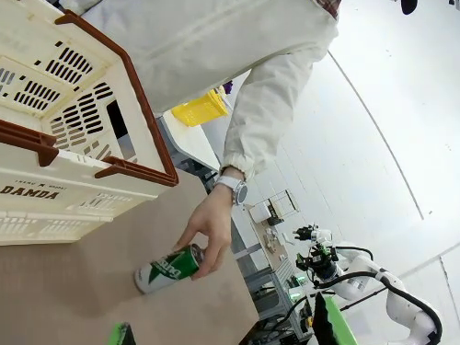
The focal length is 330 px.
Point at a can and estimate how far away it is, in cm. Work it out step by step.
Location: (179, 265)
Endpoints: (136, 285), (202, 254)
Apparent size = sqrt((202 - 136)**2 + (285 - 254)**2) = 73 px
Physical size ~ 14.0 cm
Distance = focal length * physical size / apparent size = 330 * 14.0 / 73 = 63.3 cm
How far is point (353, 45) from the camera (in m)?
4.167
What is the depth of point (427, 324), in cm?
79.4
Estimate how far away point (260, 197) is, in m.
4.862
